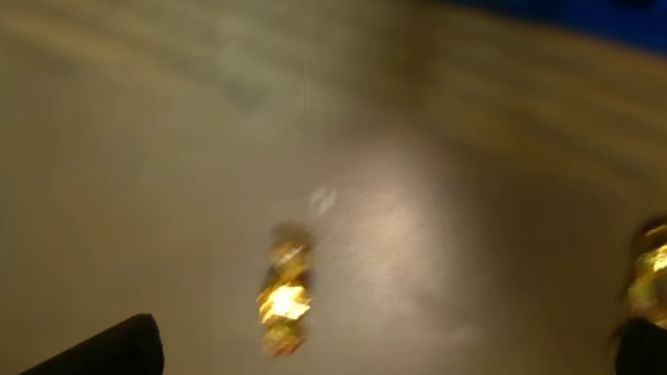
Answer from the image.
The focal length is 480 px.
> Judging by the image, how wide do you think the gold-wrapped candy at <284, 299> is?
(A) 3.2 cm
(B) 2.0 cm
(B)
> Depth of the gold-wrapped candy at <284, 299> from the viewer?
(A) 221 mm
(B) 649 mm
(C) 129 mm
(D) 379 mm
(A)
